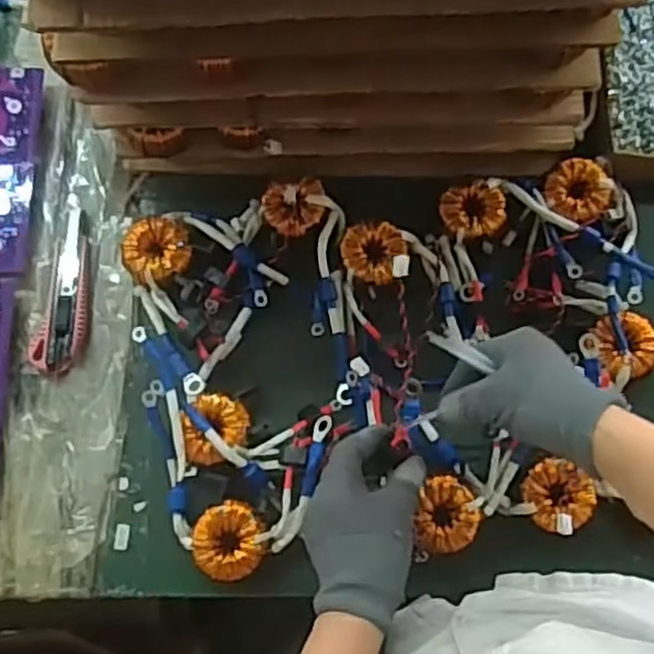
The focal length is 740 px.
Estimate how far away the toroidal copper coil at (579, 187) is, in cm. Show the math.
Edges: (542, 191), (616, 191)
Actual size parallel to the image plane ≈ 6.6 cm
Apparent size = 616 - 542 = 74 px
Depth = focal length · actual size / apparent size = 740 · 6.6 / 74 = 66.0 cm
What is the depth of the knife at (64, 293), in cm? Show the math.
Edges: (86, 213), (35, 373)
Actual size parallel to the image plane ≈ 14.6 cm
Apparent size = √((86 - 35)² + (373 - 213)²) = 168 px
Depth = focal length · actual size / apparent size = 740 · 14.6 / 168 = 64.3 cm
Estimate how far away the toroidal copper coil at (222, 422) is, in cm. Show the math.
Edges: (216, 392), (216, 465)
Actual size parallel to the image plane ≈ 5.9 cm
Apparent size = 465 - 392 = 73 px
Depth = focal length · actual size / apparent size = 740 · 5.9 / 73 = 59.8 cm
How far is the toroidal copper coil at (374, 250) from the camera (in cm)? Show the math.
Edges: (340, 253), (408, 253)
Actual size parallel to the image plane ≈ 5.9 cm
Apparent size = 408 - 340 = 68 px
Depth = focal length · actual size / apparent size = 740 · 5.9 / 68 = 64.2 cm
